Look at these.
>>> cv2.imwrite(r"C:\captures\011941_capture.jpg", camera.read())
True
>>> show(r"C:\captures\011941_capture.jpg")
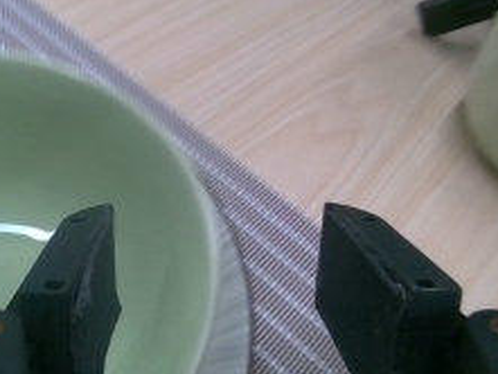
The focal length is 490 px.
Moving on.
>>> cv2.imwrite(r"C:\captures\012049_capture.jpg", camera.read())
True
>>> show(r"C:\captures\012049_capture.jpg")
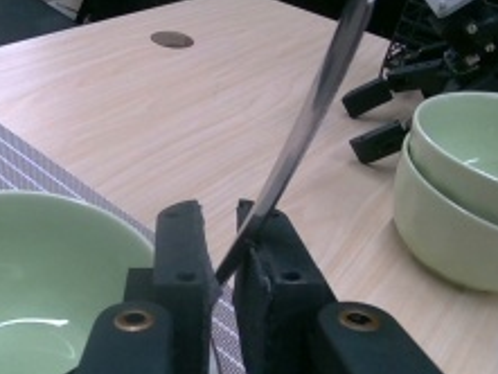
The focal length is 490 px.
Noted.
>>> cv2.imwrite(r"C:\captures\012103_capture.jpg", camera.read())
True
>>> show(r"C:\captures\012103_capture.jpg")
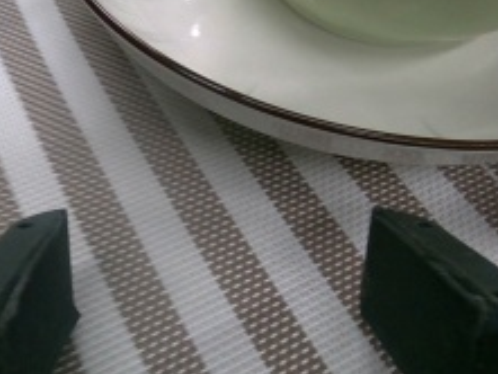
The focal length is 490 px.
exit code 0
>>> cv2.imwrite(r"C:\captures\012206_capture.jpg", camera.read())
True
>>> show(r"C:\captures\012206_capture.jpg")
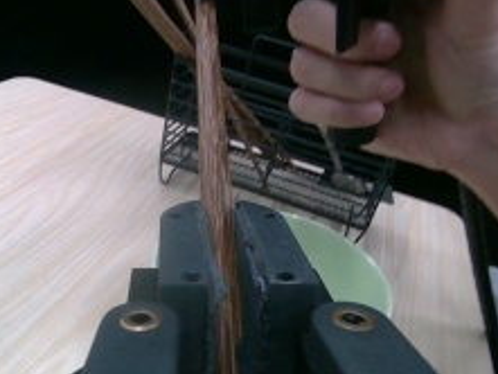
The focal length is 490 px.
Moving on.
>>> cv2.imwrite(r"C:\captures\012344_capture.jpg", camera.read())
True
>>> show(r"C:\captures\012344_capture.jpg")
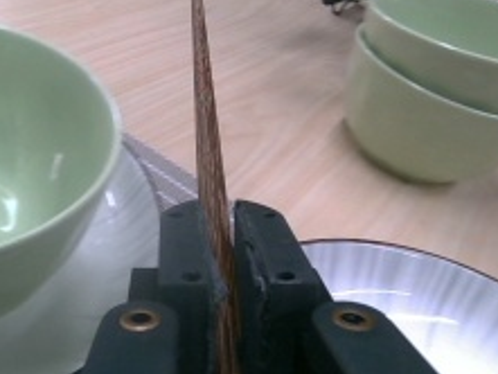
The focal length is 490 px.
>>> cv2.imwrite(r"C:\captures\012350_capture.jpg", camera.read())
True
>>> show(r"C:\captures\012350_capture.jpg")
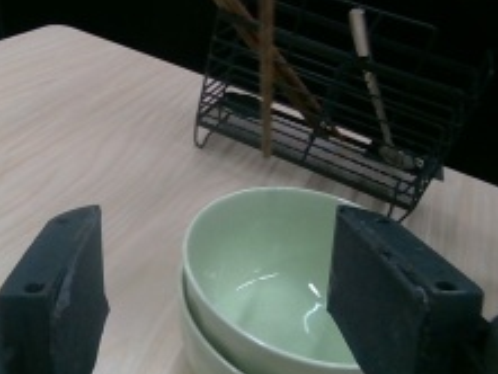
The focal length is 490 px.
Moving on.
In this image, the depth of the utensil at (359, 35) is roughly 359 mm.
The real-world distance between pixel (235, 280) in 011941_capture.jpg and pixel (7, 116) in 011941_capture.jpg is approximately 102 mm.
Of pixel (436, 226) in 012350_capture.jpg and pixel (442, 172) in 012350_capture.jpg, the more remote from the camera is pixel (442, 172) in 012350_capture.jpg.
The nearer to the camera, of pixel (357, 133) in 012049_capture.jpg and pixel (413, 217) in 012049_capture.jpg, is pixel (413, 217) in 012049_capture.jpg.
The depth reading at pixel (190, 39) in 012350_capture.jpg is 1231 mm.
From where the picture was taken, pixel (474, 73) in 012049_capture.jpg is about 386 mm away.
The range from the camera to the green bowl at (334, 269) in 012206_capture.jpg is 296 mm.
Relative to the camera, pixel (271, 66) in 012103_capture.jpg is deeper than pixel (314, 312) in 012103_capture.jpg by 40 mm.
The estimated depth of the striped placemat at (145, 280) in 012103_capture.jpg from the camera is 110 mm.
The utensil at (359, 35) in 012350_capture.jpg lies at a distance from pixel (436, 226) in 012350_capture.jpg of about 203 mm.
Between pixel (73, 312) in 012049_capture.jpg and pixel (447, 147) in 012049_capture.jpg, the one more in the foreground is pixel (73, 312) in 012049_capture.jpg.
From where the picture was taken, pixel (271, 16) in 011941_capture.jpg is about 312 mm away.
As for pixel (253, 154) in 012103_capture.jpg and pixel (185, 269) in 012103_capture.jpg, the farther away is pixel (253, 154) in 012103_capture.jpg.
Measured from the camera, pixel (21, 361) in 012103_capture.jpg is 64 mm away.
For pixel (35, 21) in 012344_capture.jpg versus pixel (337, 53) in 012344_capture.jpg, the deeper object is pixel (337, 53) in 012344_capture.jpg.
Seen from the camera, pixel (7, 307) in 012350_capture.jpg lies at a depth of 64 mm.
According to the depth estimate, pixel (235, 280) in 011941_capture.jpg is 189 mm from the camera.
